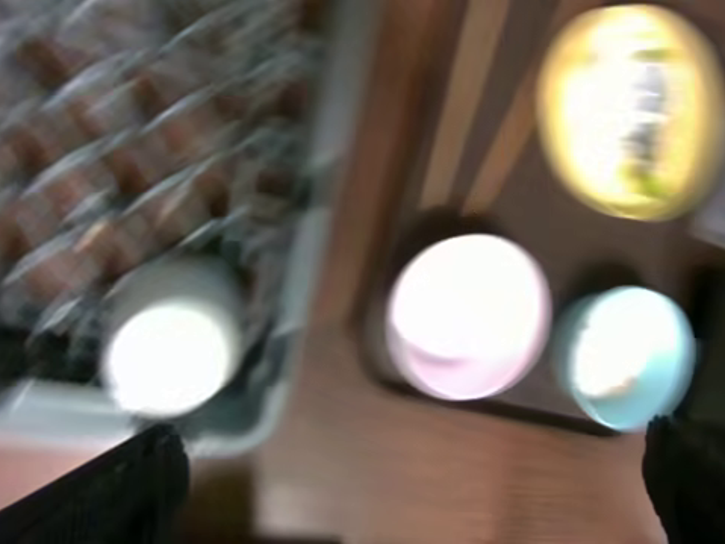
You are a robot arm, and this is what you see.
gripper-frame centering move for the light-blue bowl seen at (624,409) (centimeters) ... 19.5 to the right / 23.3 down
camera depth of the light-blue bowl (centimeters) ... 44.1
